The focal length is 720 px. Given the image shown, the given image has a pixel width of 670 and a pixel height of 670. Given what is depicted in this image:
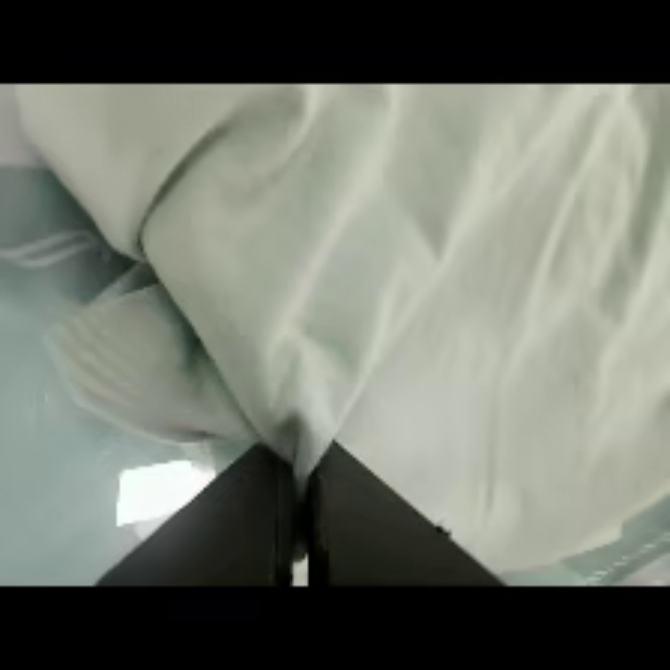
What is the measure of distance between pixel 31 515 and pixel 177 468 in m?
0.046

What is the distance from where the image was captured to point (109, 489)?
0.713 ft

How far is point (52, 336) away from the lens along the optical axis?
190mm

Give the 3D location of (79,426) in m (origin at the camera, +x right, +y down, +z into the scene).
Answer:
(-0.066, 0.023, 0.204)

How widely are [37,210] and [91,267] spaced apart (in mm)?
20

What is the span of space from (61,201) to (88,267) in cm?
1.9

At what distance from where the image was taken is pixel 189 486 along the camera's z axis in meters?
0.235

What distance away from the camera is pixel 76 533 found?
21.6 cm

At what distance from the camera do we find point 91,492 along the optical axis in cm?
21.4

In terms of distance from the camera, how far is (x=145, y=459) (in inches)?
8.71

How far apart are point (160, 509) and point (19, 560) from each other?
4.4 cm

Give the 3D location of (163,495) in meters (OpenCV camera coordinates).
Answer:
(-0.048, 0.047, 0.230)

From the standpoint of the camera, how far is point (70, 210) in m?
0.182

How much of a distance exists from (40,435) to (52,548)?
3.8 centimetres

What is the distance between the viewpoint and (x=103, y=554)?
8.80 inches

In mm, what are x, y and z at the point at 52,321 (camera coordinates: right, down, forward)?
(-69, -7, 189)

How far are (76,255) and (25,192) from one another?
0.020 meters

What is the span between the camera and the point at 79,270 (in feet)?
0.619
